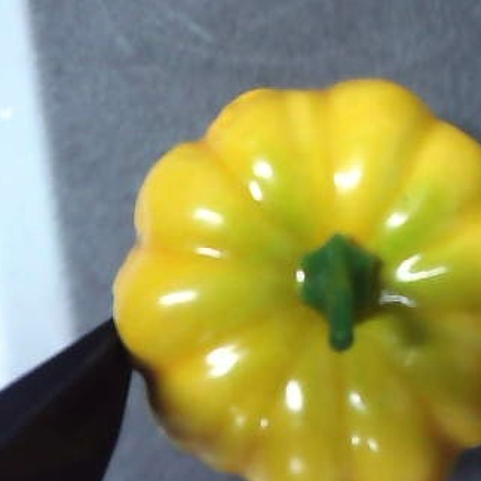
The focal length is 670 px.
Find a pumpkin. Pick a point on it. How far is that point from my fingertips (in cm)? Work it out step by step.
Where the fingertips would meet: pixel (327, 335), depth ≈ 12.3 cm
Pumpkin: pixel (328, 293), depth ≈ 9.5 cm
Ahead = object depth − fingertip depth = 9.5 − 12.3 = -2.8 cm
Right of the fingertips ≈ 0.0 cm
Down from the fingertips ≈ -1.3 cm
Straight-line distance = √(ahead² + right² + down²) = √((-2.8)² + 0.0² + (-1.3)²) = 3.1 cm
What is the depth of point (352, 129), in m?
0.108
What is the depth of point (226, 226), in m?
0.102
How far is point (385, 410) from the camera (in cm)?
9.7
